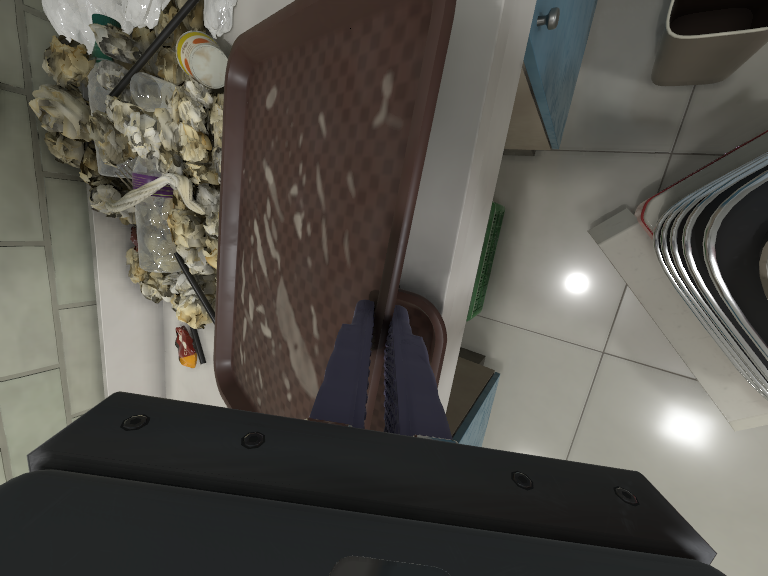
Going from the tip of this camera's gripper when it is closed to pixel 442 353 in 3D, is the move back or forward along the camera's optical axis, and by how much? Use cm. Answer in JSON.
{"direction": "forward", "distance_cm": 8.7}

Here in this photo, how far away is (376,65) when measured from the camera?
19.7 centimetres

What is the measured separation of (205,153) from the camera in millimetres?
425

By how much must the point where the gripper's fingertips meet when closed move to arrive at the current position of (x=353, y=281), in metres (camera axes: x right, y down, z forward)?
(-0.019, -0.026, 0.019)

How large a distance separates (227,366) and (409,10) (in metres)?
0.429

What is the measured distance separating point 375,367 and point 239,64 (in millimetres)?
343

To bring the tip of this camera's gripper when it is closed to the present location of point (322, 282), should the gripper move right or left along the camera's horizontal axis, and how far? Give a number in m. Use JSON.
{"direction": "left", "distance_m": 0.047}

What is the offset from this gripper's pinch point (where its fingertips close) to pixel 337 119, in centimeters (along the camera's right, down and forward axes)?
(-3.1, -14.4, 2.2)

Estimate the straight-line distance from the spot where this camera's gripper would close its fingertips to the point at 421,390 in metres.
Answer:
0.096

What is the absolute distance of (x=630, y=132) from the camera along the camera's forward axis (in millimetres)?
899

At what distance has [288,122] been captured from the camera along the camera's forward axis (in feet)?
0.920

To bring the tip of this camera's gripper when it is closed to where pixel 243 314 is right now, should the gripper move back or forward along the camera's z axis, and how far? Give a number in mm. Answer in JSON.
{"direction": "forward", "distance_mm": 180}

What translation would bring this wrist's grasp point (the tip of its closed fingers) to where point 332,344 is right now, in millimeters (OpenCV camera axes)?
(-38, 24, 43)

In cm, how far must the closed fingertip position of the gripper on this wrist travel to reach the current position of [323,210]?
10.3

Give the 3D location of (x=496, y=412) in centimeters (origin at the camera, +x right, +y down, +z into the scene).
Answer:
(44.0, 48.6, 122.0)

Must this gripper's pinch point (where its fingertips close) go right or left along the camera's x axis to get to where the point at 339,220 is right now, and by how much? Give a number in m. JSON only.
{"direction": "left", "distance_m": 0.030}

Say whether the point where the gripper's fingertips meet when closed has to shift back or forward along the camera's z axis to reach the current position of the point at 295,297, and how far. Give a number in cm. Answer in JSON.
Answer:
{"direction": "forward", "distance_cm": 8.2}

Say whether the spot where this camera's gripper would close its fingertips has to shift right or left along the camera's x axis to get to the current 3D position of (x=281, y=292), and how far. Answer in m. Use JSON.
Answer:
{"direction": "left", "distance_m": 0.099}

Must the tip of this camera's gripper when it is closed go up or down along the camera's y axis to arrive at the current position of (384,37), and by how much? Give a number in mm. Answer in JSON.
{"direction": "up", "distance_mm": 174}

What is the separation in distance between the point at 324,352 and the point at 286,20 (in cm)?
26.0
